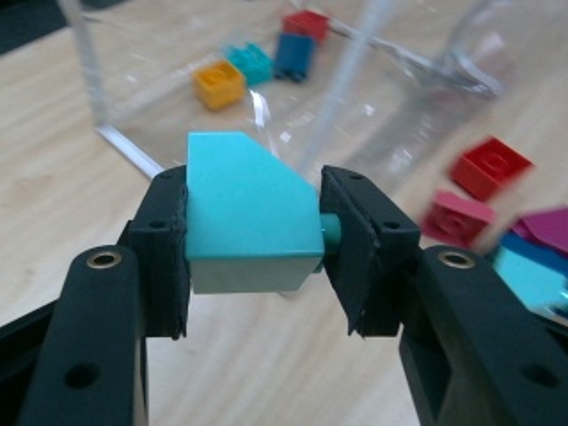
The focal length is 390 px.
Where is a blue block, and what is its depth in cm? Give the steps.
Pixel: (295, 48)
Endpoints: (290, 76), (298, 36)
Span in pixels = √((298 - 290)² + (76 - 36)²) = 41 px
Physical span ≈ 3.5 cm
Distance = focal length × physical span / span in pixels = 390 × 3.5 / 41 = 33.3 cm
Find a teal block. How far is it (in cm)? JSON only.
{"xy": [538, 284], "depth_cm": 18.4}
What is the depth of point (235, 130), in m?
0.30
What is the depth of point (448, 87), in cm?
31.7
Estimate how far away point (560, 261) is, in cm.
19.1
